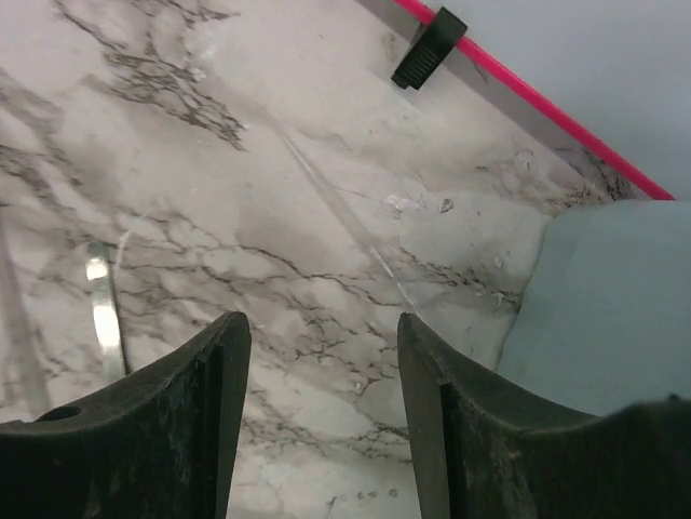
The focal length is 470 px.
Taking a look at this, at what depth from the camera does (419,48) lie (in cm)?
18.7

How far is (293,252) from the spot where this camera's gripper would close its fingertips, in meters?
0.09

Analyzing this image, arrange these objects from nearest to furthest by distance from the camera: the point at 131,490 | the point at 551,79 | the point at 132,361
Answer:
the point at 131,490 → the point at 551,79 → the point at 132,361

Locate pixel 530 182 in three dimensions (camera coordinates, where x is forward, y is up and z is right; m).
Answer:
(0.236, 0.039, 0.093)

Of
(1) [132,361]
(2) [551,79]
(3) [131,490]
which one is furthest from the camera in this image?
(1) [132,361]

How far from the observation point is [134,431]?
65 mm

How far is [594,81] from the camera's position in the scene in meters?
0.18

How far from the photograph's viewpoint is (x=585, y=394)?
0.17 metres

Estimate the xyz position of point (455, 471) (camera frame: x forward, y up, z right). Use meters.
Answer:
(0.072, -0.033, 0.017)

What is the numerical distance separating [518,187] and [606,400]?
11.7cm

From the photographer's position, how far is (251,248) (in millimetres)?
228

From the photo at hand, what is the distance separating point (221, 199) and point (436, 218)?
0.345ft

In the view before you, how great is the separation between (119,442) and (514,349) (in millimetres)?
210

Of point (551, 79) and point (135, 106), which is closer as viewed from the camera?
point (551, 79)

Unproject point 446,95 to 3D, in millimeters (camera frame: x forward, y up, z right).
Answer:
(222, 77, 48)

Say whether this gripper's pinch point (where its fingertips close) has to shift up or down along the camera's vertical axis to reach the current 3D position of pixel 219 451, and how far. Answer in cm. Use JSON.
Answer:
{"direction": "down", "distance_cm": 2.5}

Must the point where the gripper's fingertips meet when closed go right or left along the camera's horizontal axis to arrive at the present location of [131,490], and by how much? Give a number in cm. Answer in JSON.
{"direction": "left", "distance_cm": 2.3}

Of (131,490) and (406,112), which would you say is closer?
(131,490)

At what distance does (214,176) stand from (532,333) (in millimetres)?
166

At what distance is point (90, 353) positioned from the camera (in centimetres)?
23.1

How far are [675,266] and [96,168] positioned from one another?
0.23 meters

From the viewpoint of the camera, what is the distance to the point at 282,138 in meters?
0.22

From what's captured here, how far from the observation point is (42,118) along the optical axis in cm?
20.5

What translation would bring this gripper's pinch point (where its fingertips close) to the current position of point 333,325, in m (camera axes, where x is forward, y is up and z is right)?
(0.092, -0.014, 0.001)

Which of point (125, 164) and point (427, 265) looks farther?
point (427, 265)

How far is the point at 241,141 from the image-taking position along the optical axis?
0.711 ft

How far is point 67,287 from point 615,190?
0.913 ft
